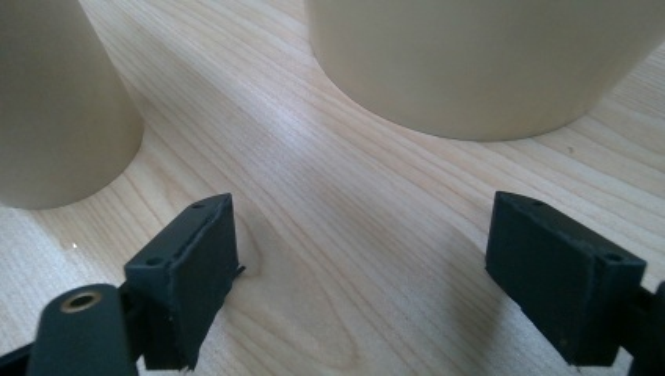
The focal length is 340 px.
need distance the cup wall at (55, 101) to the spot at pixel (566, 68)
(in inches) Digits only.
5.5
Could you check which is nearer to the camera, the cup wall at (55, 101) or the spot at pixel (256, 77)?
cup wall at (55, 101)
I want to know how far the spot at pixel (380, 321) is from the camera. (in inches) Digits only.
3.7
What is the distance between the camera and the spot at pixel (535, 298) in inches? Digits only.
2.8
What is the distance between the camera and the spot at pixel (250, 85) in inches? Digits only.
5.5
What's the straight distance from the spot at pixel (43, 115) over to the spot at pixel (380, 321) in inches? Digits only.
4.1
